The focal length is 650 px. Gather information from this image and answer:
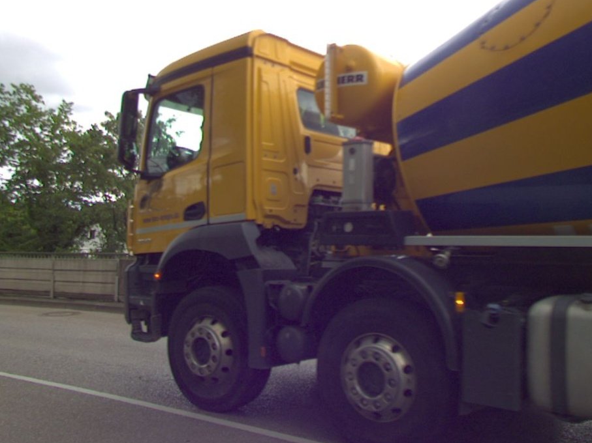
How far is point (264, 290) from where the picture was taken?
551 cm

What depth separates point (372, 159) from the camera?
16.5ft

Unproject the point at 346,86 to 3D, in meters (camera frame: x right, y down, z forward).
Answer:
(0.38, -0.97, 4.83)

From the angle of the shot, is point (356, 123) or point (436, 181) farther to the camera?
point (436, 181)

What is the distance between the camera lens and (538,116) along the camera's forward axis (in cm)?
410

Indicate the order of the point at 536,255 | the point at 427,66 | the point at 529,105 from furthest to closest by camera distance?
the point at 529,105, the point at 427,66, the point at 536,255

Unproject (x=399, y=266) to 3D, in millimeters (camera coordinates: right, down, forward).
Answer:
(831, 355, 5210)

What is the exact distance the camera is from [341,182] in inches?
188

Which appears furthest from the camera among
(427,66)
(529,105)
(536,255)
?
(529,105)

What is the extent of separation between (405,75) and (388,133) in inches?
26.4

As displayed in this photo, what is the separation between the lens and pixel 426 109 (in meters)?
5.46

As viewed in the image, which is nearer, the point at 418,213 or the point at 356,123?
the point at 356,123

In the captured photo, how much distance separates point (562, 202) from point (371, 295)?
1670 millimetres

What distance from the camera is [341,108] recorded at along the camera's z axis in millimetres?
4785

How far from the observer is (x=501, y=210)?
395cm

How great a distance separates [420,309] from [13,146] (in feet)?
90.1

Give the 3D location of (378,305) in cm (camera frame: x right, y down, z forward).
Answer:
(58, 57, 456)

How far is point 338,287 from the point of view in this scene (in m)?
5.04

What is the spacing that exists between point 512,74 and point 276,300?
105 inches

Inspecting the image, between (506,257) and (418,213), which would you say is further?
(418,213)

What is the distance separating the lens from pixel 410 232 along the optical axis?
5478 mm

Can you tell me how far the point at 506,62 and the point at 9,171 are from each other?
27573 millimetres

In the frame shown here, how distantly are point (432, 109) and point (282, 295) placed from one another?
6.97 ft
